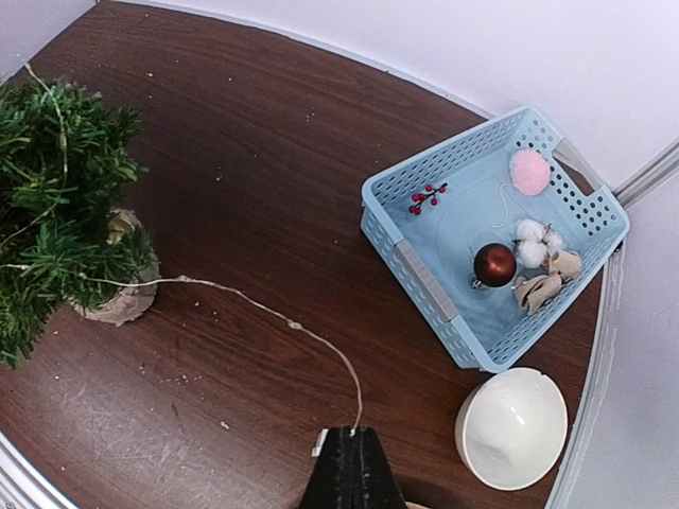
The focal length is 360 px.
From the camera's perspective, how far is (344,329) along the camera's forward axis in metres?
0.357

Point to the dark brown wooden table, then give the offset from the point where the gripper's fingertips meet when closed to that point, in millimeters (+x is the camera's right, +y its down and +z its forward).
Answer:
(244, 138), offset (-129, -198, 338)

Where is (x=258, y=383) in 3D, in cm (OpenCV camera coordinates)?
(-8.4, 12.7, 32.6)

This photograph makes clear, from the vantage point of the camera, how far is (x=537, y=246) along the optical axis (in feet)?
1.247

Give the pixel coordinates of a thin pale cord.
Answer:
(295, 325)

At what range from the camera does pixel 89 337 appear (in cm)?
31.4

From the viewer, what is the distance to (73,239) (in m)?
0.149

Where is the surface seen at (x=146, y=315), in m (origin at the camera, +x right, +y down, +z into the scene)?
(-0.207, 0.066, 0.335)

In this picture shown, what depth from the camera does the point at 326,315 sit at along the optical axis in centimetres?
36.0

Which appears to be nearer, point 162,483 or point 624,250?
point 162,483

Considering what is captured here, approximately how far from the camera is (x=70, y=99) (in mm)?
150

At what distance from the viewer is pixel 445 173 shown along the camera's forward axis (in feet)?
1.381

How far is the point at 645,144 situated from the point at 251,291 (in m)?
0.600

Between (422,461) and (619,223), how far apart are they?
371mm

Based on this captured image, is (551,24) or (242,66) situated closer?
(551,24)

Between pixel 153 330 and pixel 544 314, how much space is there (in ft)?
1.308

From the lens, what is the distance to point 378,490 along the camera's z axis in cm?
6.2

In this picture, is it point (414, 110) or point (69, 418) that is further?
point (414, 110)

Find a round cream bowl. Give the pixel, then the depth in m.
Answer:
(512, 426), 0.314 m

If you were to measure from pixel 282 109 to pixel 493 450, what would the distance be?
481 millimetres
